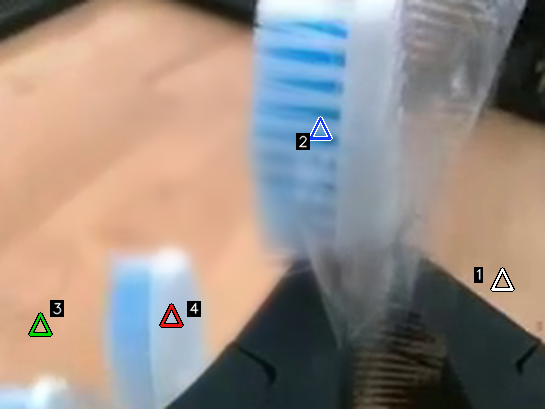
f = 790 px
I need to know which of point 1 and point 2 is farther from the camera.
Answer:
point 1
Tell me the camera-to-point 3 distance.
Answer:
376 millimeters
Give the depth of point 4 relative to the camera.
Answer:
139 millimeters
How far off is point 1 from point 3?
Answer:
260 millimeters
